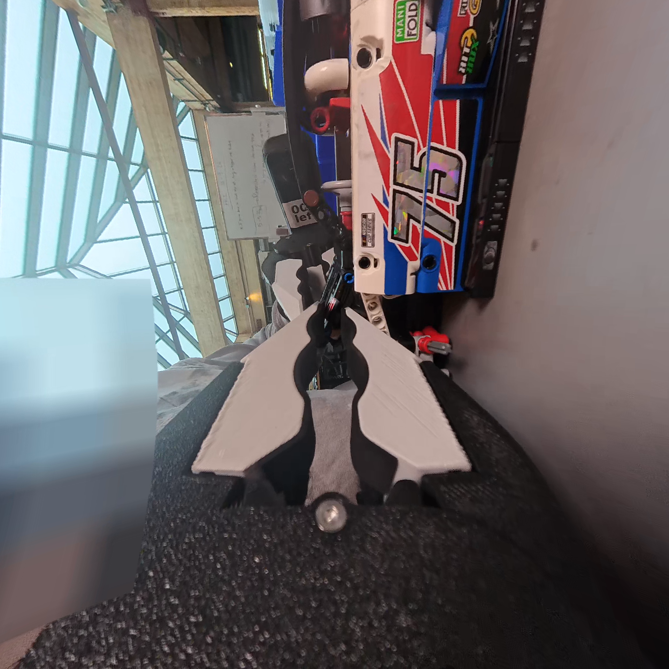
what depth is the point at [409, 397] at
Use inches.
3.2

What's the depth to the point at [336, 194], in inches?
5.1

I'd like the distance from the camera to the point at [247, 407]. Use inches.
3.1

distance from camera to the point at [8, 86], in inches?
154.5

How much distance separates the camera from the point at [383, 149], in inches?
4.0

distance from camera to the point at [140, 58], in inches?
167.4

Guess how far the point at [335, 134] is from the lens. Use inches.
4.6

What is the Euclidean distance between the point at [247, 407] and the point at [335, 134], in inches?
4.4

